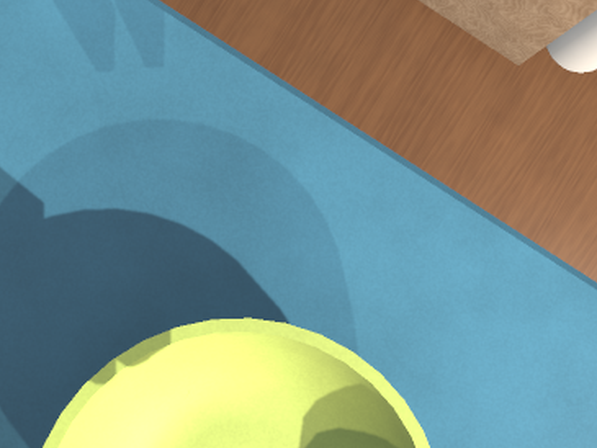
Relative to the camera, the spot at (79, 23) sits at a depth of 20.4cm.
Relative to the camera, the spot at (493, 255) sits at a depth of 20.5cm.
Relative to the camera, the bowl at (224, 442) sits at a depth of 19.9cm.
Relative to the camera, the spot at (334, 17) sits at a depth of 96.9cm.
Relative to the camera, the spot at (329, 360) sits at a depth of 18.2cm.
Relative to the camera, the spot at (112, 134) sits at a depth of 20.4cm.
